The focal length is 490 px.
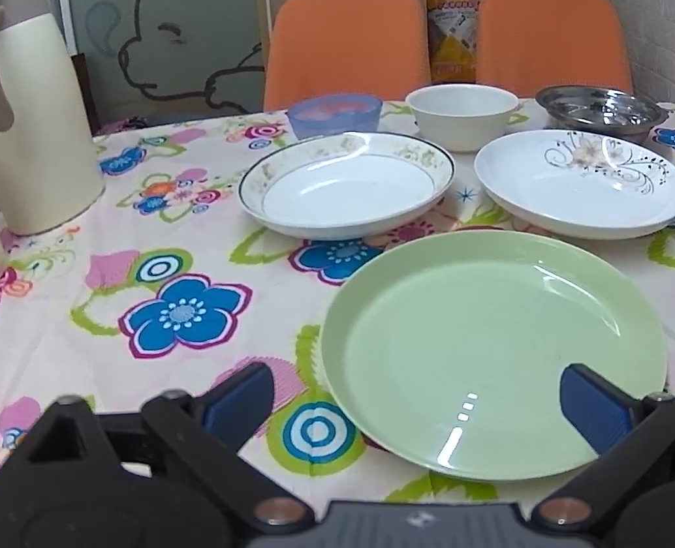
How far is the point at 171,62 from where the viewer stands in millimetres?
1508

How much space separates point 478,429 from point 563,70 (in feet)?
3.180

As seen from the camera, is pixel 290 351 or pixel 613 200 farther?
pixel 613 200

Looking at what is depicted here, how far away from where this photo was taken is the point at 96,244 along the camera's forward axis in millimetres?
399

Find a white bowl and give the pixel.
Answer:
(463, 115)

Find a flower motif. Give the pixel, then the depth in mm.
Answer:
(591, 156), 397 mm

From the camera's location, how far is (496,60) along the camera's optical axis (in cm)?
92.6

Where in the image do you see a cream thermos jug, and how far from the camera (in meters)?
(25, 105), 0.370 meters

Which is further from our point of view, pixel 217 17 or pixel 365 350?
pixel 217 17

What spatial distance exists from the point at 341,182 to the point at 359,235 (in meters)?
0.114

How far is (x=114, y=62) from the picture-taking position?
1.508 metres

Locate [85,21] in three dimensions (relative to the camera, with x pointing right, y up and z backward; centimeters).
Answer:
(-95.8, 87.3, -142.1)

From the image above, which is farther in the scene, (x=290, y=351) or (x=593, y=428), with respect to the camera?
(x=290, y=351)

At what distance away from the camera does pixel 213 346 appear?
280mm

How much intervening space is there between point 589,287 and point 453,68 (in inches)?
45.40

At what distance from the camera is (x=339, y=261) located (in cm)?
33.3

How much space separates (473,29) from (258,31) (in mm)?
688

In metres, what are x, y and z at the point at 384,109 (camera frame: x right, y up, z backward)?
(0.056, 0.206, -0.587)

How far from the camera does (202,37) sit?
1.453 m

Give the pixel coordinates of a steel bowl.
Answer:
(603, 111)

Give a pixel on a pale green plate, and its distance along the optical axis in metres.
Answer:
[492,350], 0.249 metres

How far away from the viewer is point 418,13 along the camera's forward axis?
896 millimetres

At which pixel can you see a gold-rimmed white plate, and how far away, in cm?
(348, 193), 40.9 cm
